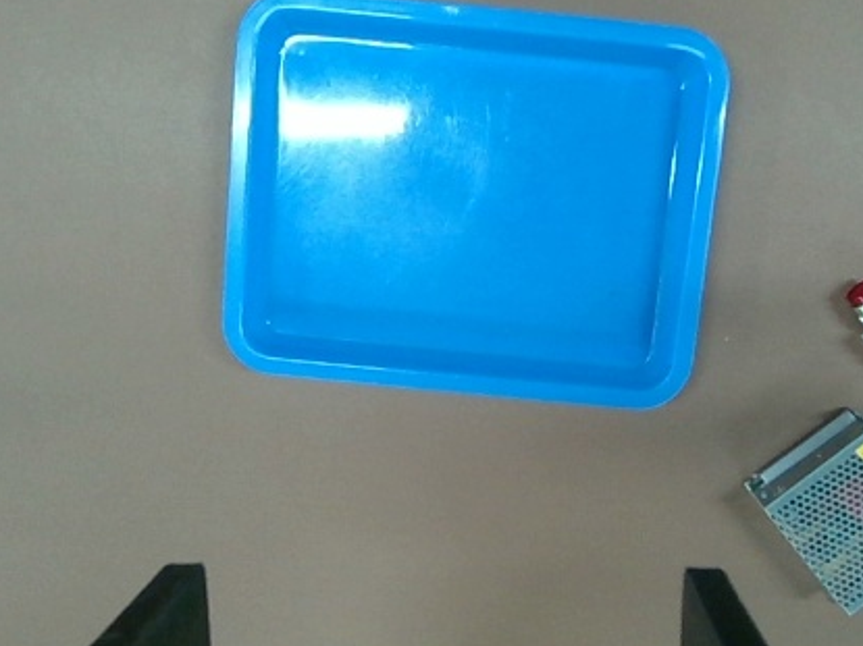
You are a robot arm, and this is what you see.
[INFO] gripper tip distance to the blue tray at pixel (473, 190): 44.4 cm
